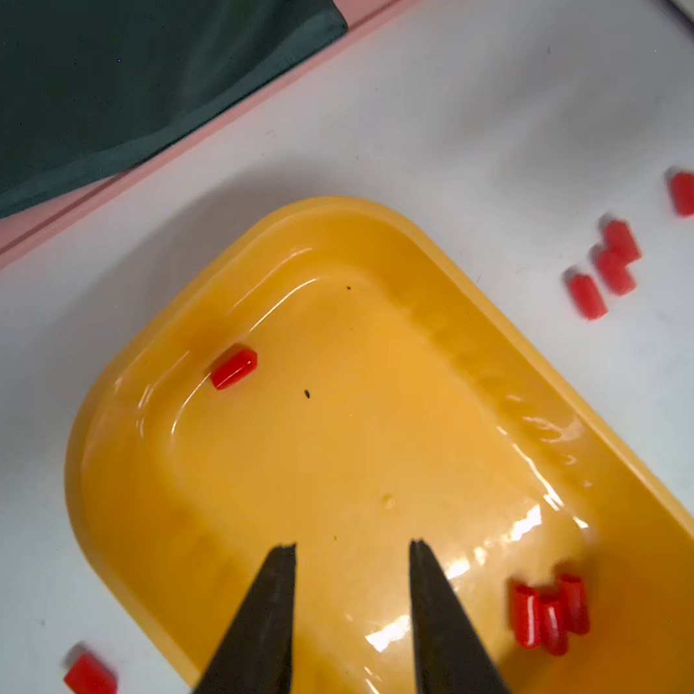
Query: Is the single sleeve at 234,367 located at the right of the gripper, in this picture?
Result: no
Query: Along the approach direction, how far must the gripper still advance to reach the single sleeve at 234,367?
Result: 4.6 in
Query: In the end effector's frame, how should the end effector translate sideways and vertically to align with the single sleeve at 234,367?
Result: 2.3 in to the left, then 1.2 in down
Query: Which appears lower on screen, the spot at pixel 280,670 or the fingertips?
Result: the spot at pixel 280,670
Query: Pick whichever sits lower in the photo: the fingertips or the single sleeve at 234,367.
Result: the fingertips
